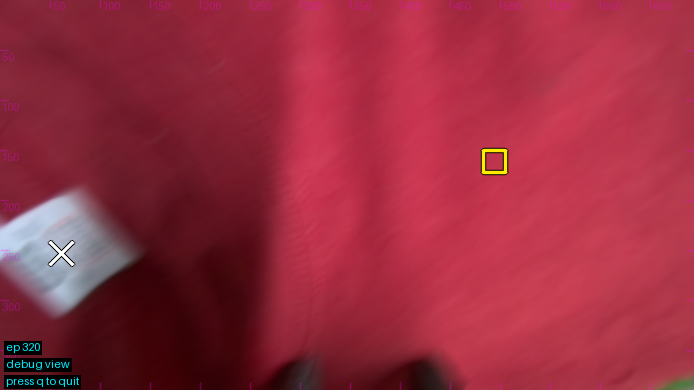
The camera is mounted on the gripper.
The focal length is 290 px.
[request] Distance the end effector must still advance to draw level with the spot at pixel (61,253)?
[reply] 0.2 inches
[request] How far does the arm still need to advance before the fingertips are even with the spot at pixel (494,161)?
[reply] 0.7 inches
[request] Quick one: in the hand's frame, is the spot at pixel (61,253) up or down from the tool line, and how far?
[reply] up: 1.6 inches
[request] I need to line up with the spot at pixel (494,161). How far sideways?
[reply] right: 1.5 inches
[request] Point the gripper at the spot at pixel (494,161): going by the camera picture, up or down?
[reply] up
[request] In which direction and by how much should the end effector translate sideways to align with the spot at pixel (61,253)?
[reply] left: 3.5 inches
